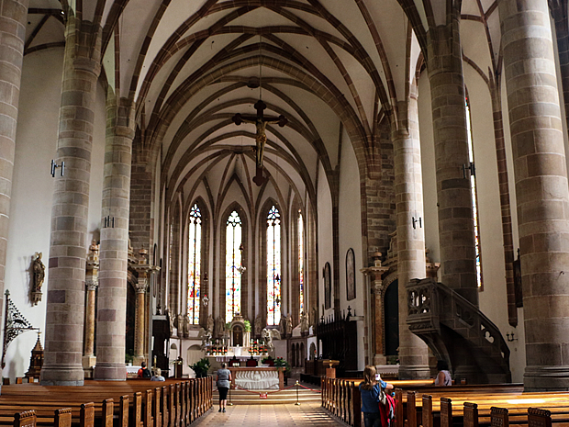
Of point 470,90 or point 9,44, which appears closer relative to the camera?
point 9,44

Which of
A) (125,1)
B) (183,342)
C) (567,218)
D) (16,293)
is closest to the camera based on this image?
(567,218)

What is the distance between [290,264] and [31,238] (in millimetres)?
20137

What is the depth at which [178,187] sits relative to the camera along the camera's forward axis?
34.3 metres

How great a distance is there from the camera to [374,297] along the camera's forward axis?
872 inches

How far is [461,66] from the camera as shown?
13.6m

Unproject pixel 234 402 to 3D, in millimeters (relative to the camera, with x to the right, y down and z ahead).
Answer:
(-1506, 5692, 18992)

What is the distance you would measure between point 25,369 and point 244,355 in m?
10.3

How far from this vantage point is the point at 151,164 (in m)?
23.2

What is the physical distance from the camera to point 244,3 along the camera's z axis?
20.1 meters

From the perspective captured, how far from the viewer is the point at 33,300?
1878 cm

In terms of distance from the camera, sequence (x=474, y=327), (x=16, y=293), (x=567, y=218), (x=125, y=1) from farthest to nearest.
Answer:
1. (x=16, y=293)
2. (x=125, y=1)
3. (x=474, y=327)
4. (x=567, y=218)

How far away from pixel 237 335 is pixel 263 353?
479 cm

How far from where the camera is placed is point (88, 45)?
13.7 m

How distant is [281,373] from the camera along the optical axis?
23.3m

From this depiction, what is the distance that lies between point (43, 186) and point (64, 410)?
16.6 m

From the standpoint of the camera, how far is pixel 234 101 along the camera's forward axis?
2804 centimetres

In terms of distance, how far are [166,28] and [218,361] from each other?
15.5 m

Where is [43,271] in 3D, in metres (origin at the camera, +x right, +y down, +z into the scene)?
(-7.32, 1.76, 19.20)

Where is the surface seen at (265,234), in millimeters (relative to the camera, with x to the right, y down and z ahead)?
(-1165, 1310, 39198)

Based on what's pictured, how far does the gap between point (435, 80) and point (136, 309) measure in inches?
554

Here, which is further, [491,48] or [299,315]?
[299,315]

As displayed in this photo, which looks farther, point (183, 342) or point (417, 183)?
point (183, 342)
